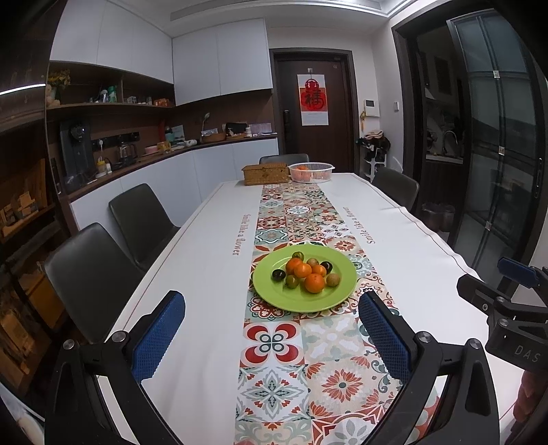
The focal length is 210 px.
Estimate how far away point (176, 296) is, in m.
0.10
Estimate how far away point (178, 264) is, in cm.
53.6
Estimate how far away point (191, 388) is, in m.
0.23
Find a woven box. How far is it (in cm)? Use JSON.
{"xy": [265, 174], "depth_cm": 115.1}
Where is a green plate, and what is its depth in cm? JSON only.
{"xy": [295, 301], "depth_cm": 37.3}
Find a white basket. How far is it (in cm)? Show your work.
Position in the image: (311, 171)
Edges: (290, 174), (332, 171)
Apparent size = sqrt((332 - 290)**2 + (174 - 171)**2) = 42 px
True size ~ 23.4 cm
Depth = focal length * true size / apparent size = 210 * 23.4 / 42 = 117.0 cm
